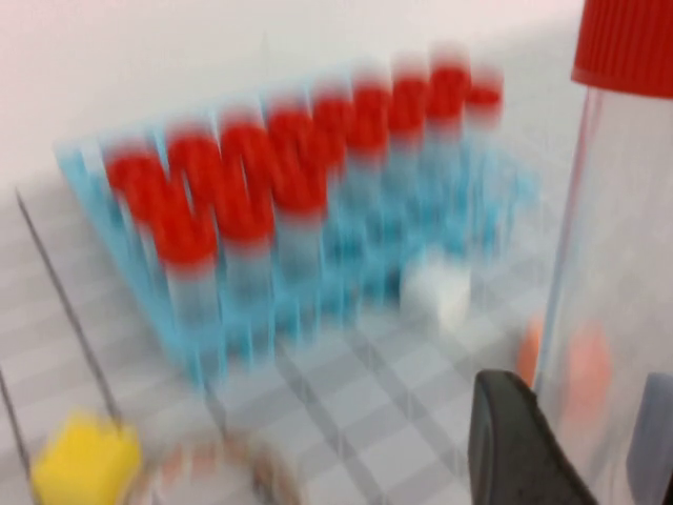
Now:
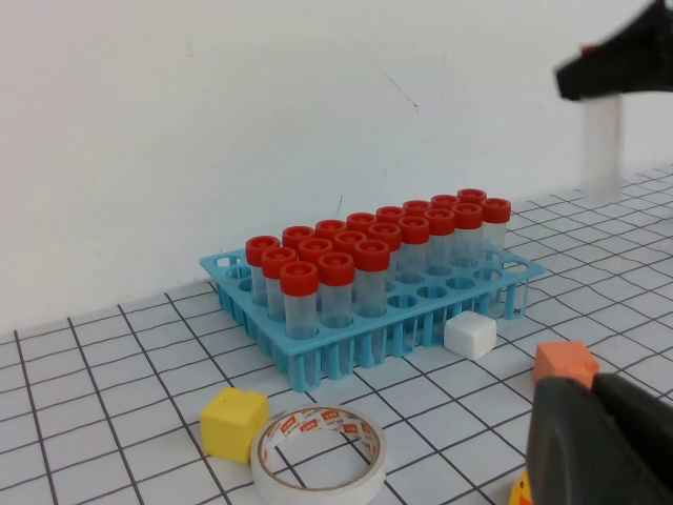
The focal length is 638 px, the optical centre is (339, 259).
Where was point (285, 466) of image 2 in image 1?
out of view
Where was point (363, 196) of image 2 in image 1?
[300, 59]
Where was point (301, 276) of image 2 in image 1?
[185, 242]
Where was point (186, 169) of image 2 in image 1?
[31, 20]
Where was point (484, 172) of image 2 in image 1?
[459, 26]
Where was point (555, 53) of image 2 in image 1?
out of view
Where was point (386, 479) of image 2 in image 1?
out of view
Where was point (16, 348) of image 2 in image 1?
out of view
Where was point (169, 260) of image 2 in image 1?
[20, 152]
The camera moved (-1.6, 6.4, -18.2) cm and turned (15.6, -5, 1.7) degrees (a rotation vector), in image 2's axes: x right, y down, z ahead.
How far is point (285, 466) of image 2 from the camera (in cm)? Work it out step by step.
In image 1: out of view, so can't triangulate
Depth ≈ 45.1 cm
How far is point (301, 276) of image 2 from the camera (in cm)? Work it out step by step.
In image 1: (185, 242)
Lens distortion: small
Without the rotation = (185, 242) rotated by (-15.6, 5, -1.7) degrees = (241, 422)
Disparity in y = 422 - 276 = 146 px
Pixels from centre = 422 - 259 = 163 px
Depth = (focal length · move down - pixels from centre · move ahead) / disparity = (638 · 6.4 - 163 · (-18.2)) / 146 = (4083.2 - (-2966.6)) / 146 = 7049.8 / 146 = 48.3 cm
